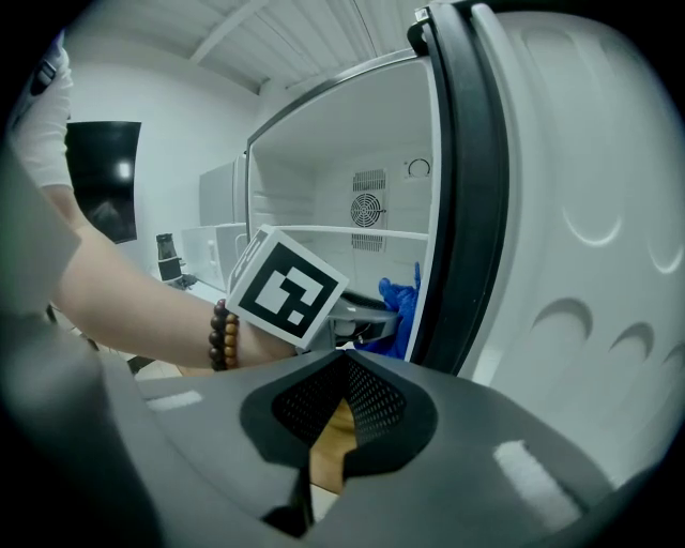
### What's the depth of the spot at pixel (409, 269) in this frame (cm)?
35.4 cm

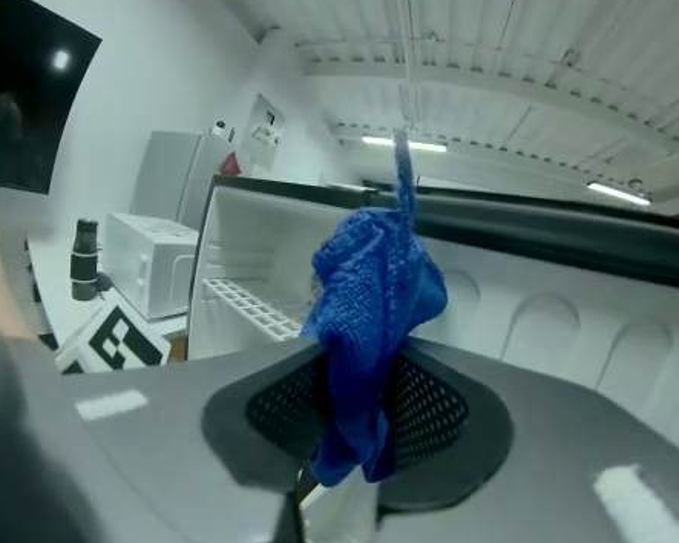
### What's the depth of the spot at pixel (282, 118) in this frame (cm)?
206.9 cm

